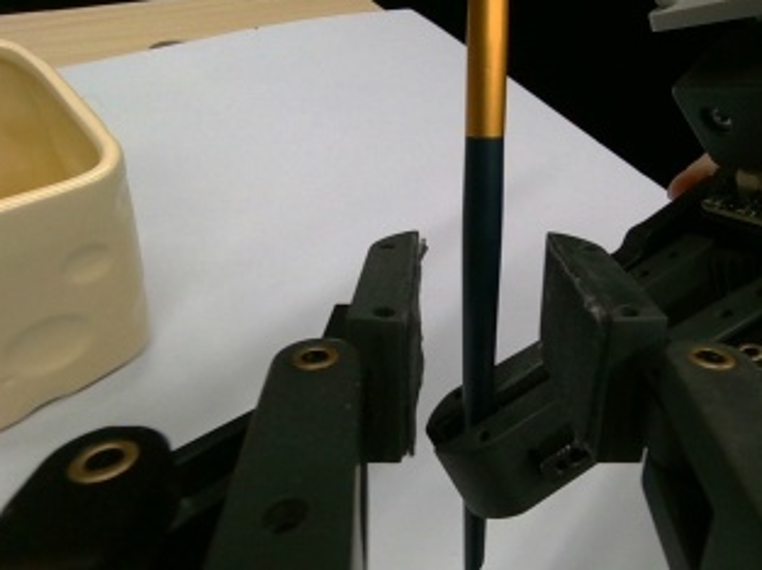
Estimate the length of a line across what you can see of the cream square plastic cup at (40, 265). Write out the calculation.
True span ~ 12.5 cm
Endpoints: (40, 59), (40, 405)
Apparent span = 405 - 59 = 346 px
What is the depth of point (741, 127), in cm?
12.3
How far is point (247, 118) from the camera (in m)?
0.359
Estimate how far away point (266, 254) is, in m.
0.293
